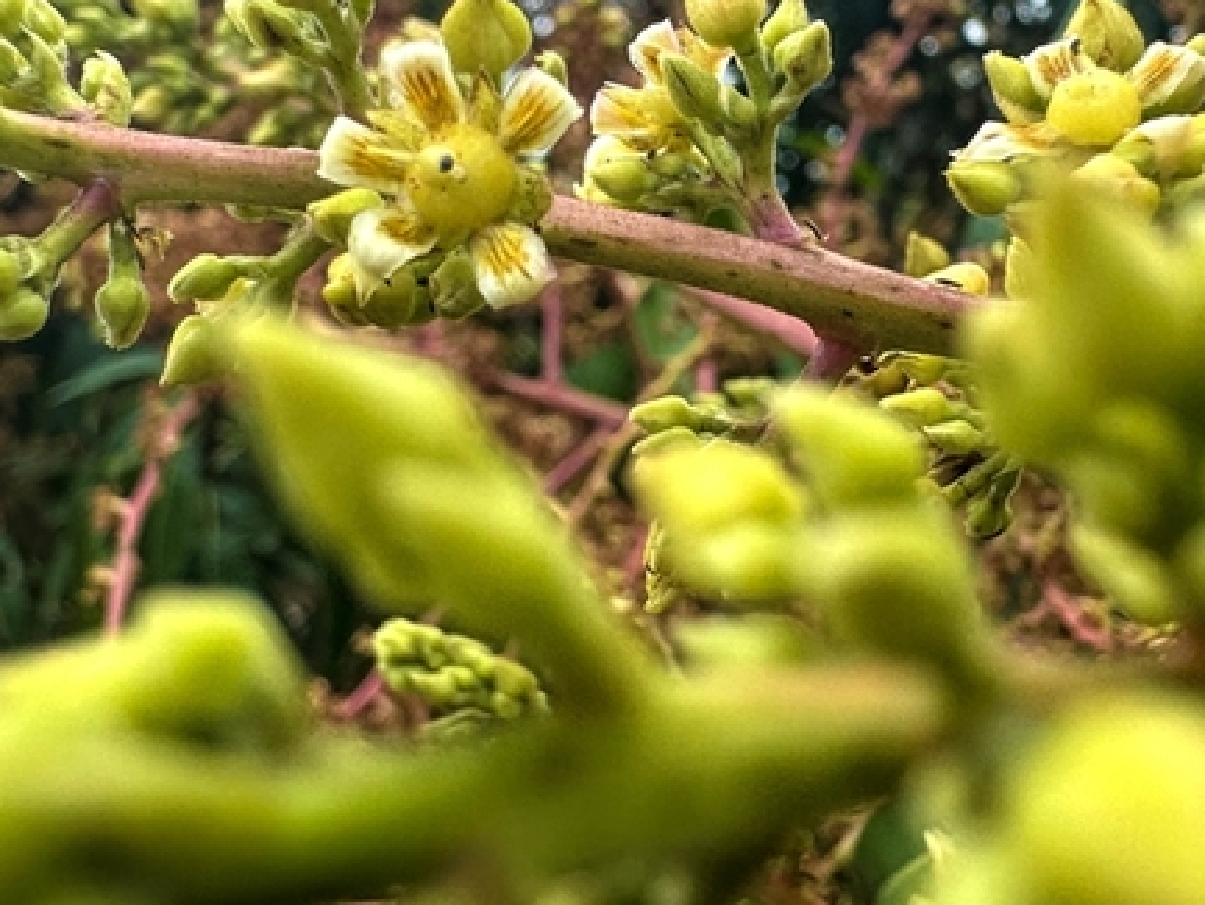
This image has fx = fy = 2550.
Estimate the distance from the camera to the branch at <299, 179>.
around 97mm
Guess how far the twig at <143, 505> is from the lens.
around 176mm
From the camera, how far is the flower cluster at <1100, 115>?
around 97mm
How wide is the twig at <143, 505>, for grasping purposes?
around 2mm
